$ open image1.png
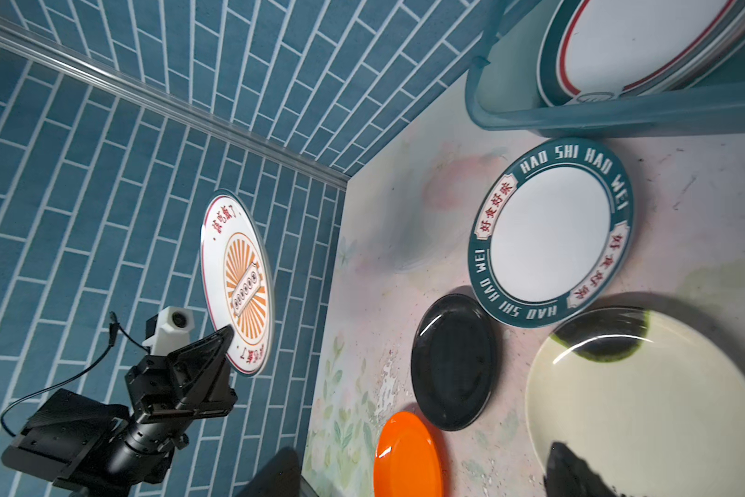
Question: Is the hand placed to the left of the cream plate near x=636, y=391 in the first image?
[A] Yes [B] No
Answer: A

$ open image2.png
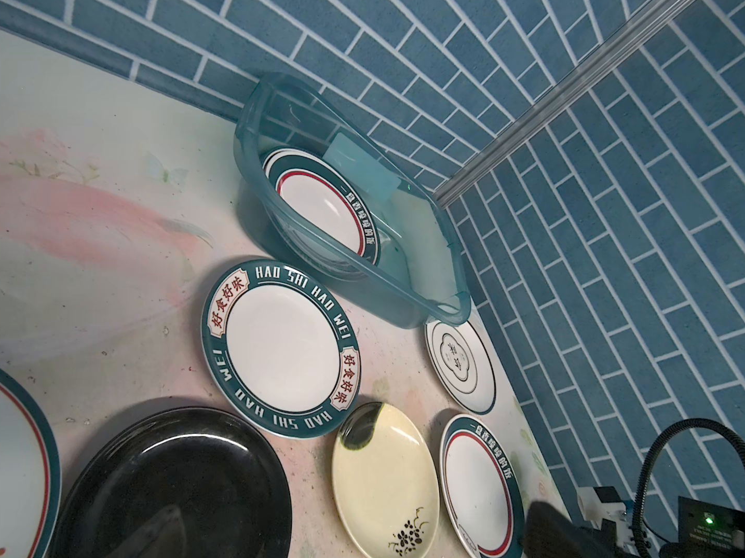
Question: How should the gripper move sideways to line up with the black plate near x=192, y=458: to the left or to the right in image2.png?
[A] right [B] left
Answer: B

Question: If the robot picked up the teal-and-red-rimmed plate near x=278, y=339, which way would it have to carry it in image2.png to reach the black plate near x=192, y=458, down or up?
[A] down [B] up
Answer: A

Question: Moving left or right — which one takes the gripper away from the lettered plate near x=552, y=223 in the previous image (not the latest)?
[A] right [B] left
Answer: B

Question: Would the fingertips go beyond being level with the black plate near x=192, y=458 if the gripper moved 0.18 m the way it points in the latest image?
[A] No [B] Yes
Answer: B

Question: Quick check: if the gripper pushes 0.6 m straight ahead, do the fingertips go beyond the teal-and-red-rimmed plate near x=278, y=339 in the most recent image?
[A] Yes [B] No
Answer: A

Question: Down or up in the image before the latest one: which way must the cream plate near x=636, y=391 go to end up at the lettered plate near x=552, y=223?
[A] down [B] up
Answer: B

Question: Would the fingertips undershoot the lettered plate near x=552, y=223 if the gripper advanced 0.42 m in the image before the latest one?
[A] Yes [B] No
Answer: B

